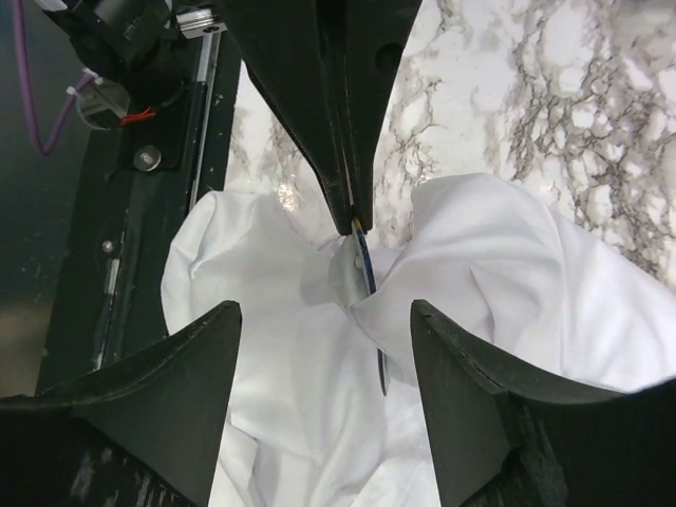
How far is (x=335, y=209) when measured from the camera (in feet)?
0.512

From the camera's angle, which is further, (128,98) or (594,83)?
(128,98)

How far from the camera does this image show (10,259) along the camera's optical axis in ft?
1.418

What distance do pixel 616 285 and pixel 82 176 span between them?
1.685 feet

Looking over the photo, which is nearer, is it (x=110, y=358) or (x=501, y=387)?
(x=501, y=387)

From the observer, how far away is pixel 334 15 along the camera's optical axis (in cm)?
9.7

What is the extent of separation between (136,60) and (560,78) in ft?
1.350

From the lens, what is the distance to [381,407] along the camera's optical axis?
34.1cm

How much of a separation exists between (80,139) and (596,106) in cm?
54.8

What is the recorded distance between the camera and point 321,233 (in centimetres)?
40.3

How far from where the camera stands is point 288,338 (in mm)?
367

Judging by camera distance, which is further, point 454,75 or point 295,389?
point 454,75

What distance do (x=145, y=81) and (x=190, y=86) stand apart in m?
0.055

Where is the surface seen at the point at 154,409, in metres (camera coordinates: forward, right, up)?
(0.081, -0.037, -0.030)

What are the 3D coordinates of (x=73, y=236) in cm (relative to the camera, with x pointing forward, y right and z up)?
(43.1, -28.1, 2.1)

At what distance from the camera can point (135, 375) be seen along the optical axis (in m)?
0.083

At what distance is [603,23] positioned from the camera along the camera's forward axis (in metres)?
0.429
